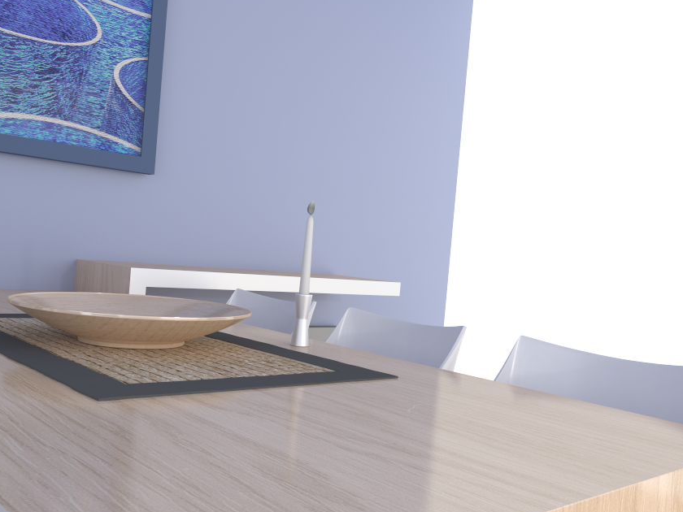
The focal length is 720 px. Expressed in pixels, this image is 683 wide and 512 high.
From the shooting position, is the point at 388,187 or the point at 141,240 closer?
the point at 141,240

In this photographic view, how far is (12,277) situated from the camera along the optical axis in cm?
258

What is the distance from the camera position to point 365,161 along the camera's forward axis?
12.1ft

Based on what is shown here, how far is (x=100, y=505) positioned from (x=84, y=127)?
7.52 feet

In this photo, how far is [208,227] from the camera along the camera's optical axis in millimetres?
3102

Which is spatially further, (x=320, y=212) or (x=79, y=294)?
(x=320, y=212)

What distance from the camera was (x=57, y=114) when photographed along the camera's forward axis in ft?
8.48

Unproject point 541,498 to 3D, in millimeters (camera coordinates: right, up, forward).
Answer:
(199, -242, 711)

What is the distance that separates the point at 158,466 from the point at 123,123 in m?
2.25

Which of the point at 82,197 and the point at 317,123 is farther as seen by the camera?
the point at 317,123

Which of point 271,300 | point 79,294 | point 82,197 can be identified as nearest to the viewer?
point 79,294

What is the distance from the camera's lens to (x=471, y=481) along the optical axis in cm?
75

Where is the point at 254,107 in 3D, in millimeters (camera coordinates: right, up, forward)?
(-388, 658, 3222)

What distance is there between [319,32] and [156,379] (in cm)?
263

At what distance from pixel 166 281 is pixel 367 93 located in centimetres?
167

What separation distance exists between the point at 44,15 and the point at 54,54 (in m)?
0.13

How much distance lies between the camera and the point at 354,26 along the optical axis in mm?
3586

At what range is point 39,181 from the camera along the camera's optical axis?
8.61 feet

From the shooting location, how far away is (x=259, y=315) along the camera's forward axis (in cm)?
249

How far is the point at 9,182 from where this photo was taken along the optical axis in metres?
2.55

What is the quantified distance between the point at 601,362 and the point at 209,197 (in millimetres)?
1959

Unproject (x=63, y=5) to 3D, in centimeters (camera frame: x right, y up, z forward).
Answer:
(-98, 89, 258)

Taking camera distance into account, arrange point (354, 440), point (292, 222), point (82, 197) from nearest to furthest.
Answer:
point (354, 440) → point (82, 197) → point (292, 222)
